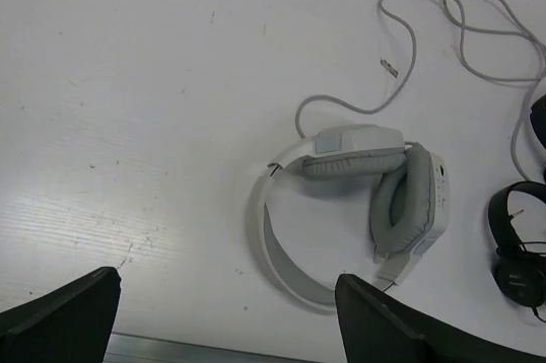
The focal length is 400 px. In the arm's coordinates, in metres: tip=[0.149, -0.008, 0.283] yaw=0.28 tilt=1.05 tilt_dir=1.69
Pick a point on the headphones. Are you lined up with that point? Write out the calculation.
Headphones: pixel (409, 207)
Where the gripper would land if lowered straight down: (166, 288)
Offset right in the picture ~ 0.241 m
Offset up in the picture ~ 0.085 m
Picture right, in the arm's axes = (cos(yaw), sin(yaw)) = (cos(0.28), sin(0.28)) = (0.961, 0.276)
Picture up, in the arm's axes = (-sin(yaw), cos(yaw)) = (-0.276, 0.961)
Move = offset right * picture right + offset up * picture up = 0.241 * (0.961, 0.276) + 0.085 * (-0.276, 0.961) = (0.208, 0.148) m
New position = tip + move = (0.149, -0.008) + (0.208, 0.148) = (0.357, 0.140) m
Length of the move = sqrt(0.208**2 + 0.148**2) = 0.255 m
Lined up (within 0.02 m)? 0.255 >= 0.02, so no
